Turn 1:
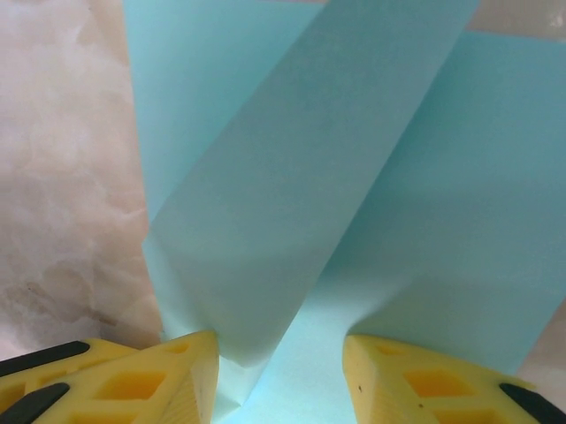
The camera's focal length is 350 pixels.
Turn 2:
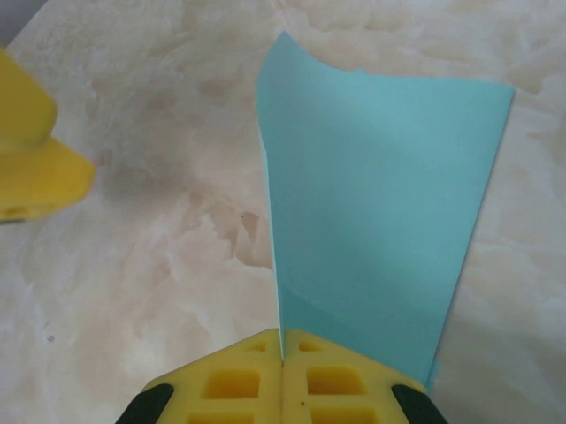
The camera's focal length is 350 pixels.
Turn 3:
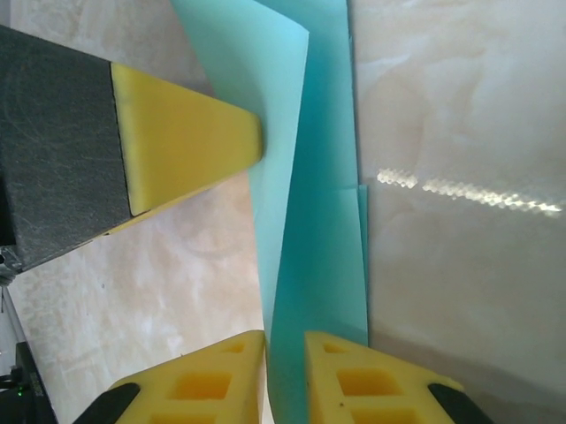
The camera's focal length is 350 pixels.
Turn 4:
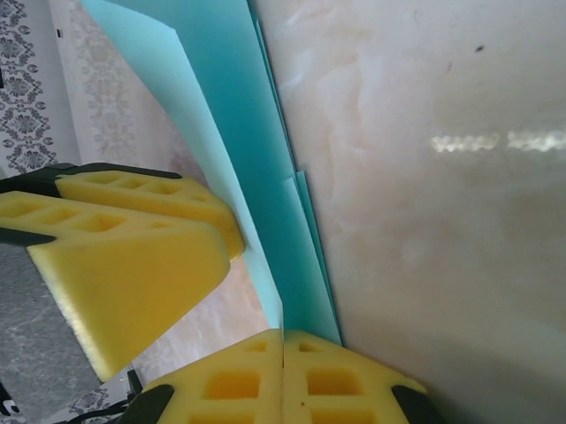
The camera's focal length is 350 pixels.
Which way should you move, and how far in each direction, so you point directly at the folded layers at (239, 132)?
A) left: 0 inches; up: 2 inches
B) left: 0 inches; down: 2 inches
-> A
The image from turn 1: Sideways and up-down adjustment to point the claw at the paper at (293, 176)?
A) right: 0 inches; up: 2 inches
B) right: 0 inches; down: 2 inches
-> A
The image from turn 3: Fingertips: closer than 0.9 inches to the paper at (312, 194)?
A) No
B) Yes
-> A
